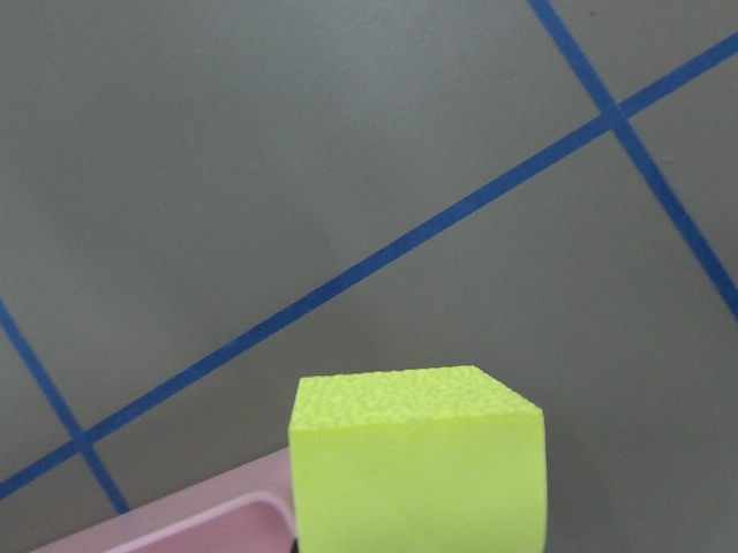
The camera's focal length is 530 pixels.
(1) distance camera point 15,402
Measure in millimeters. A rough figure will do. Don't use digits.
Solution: three hundred fifty-six millimetres
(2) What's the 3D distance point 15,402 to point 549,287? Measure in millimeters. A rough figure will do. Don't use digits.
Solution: three hundred fifty-four millimetres
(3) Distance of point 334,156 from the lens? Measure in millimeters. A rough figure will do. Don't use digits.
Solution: three hundred twenty-two millimetres
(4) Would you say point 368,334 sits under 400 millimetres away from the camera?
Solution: yes
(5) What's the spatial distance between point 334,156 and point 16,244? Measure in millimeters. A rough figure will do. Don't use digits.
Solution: two hundred twenty-one millimetres
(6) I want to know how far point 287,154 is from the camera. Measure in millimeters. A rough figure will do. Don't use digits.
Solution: three hundred twenty-six millimetres
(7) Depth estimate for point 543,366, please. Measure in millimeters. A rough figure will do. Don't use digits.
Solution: three hundred thirteen millimetres
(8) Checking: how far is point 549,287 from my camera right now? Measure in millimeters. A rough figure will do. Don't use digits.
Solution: three hundred ten millimetres
